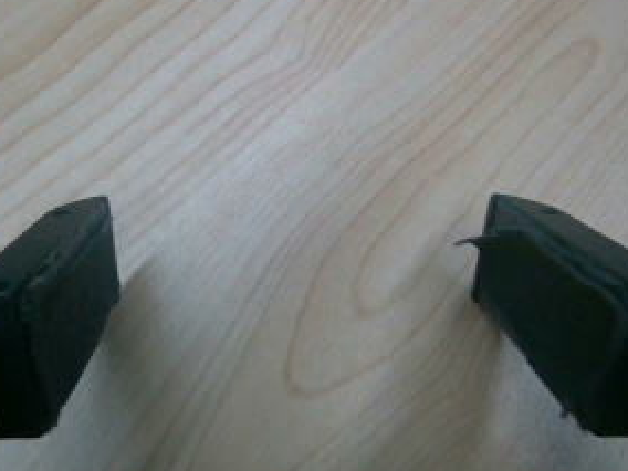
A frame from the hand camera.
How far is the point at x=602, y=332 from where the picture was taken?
2.7 inches.
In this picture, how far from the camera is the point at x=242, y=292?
4.1 inches.
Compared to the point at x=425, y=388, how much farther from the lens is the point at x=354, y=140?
0.9 inches.
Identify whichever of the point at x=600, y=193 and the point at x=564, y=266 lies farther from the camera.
The point at x=600, y=193.
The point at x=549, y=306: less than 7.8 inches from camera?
Yes.
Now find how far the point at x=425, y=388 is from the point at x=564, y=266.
1.5 inches.
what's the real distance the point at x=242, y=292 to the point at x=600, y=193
3.5 inches.
